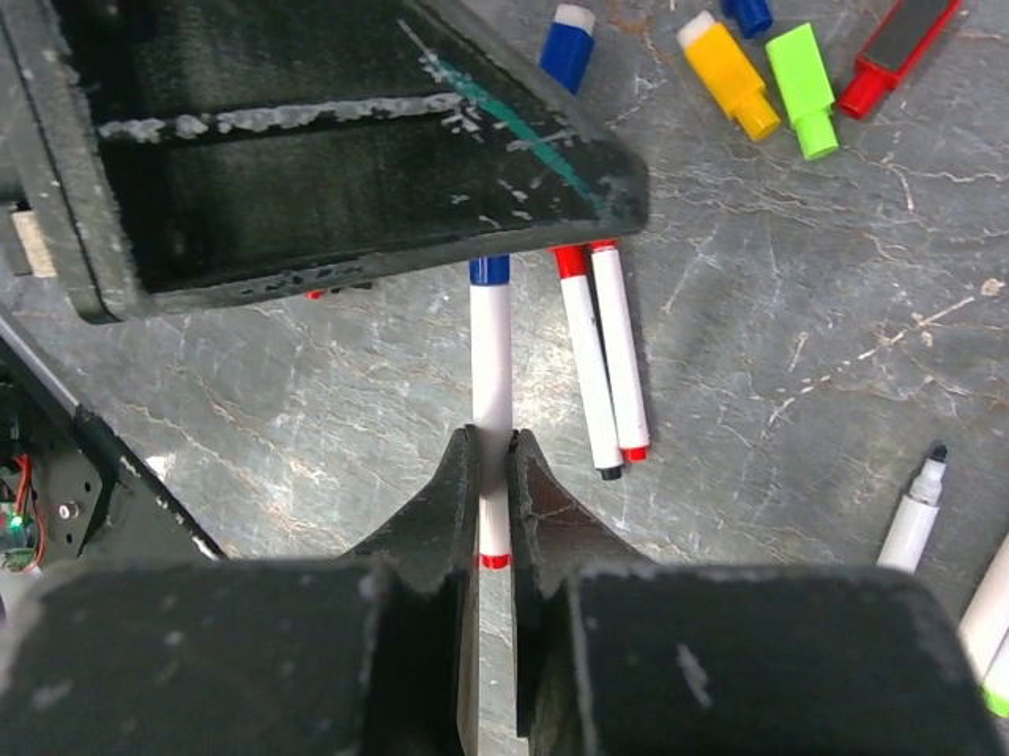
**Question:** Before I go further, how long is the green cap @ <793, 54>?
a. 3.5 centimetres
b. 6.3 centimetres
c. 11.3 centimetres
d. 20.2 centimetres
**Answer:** a

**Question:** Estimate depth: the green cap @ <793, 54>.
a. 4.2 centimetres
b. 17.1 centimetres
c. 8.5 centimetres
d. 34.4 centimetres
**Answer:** b

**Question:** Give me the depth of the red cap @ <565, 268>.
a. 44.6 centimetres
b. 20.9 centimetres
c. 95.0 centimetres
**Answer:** b

